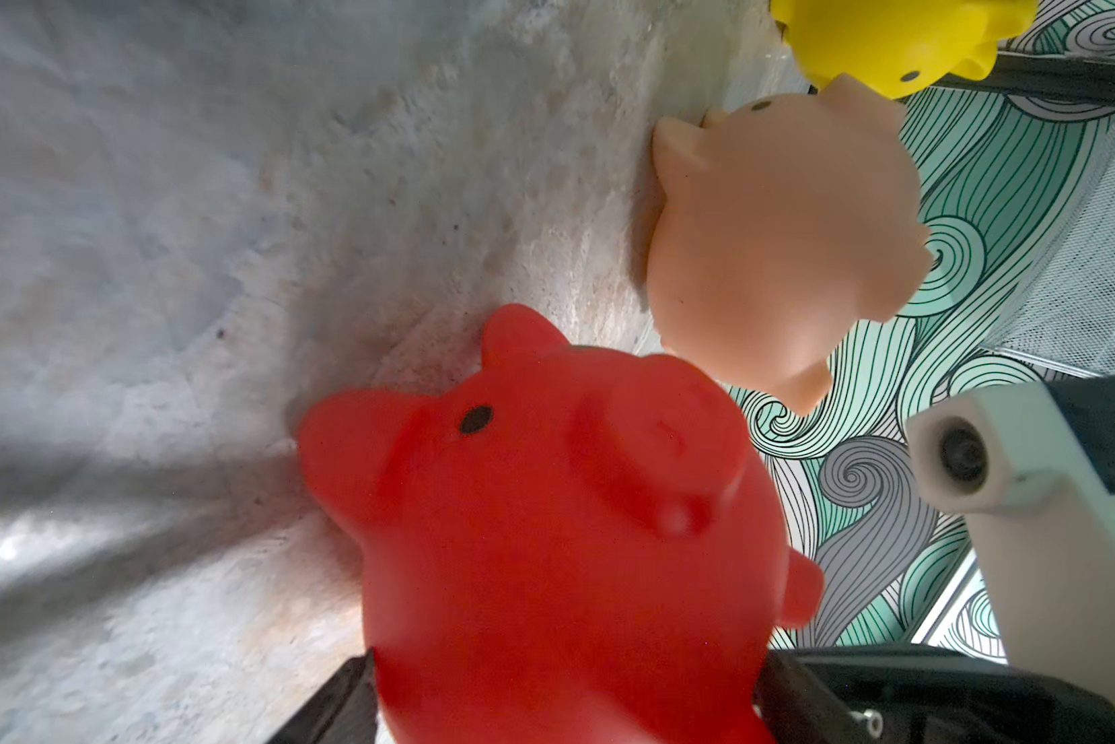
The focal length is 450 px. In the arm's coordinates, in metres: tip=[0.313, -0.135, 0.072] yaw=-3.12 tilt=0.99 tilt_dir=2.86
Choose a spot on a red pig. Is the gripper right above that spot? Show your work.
Red pig: at (586, 573)
Spot straight below the gripper: (361, 513)
Error right in the image ~ 0.005 m
Error up in the image ~ 0.031 m (as if seen from straight overhead; perspective puts the point's pixel below the landing spot)
Image right, in the arm's axes = (cos(yaw), sin(yaw)) = (cos(-3.12), sin(-3.12)) = (-1.000, -0.022)
Image up, in the arm's axes = (-sin(yaw), cos(yaw)) = (0.022, -1.000)
Move = error right * image right + error up * image up = 0.005 * (-1.000, -0.022) + 0.031 * (0.022, -1.000) = (-0.004, -0.031) m
Goal = tip + move = (0.313, -0.135) + (-0.004, -0.031) = (0.309, -0.166) m
Distance to move = sqrt((-0.004)**2 + (-0.031)**2) = 0.031 m
Lined up (within 0.02 m)? 0.031 >= 0.02, so no
